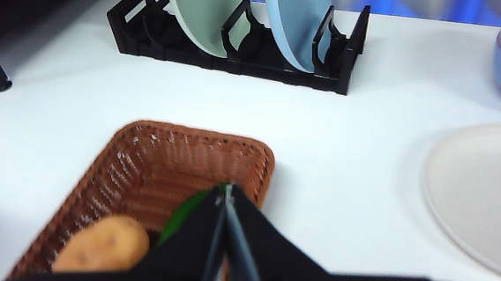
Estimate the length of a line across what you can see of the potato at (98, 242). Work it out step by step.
Real size ≈ 7.4 cm
Opposite edges: (66, 244), (149, 241)
Apparent size = √((149 - 66)² + (244 - 241)²) = 83 px
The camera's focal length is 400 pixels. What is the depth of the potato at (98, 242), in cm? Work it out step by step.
Distance = focal length × real size / apparent size = 400 × 7.4 / 83 = 35.7 cm
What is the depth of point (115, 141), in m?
0.467
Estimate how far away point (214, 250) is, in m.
0.094
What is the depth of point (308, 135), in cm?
53.1
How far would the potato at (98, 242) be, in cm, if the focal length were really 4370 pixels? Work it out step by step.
Distance = focal length × real size / apparent size = 4370 × 7.4 / 83 = 389.6 cm
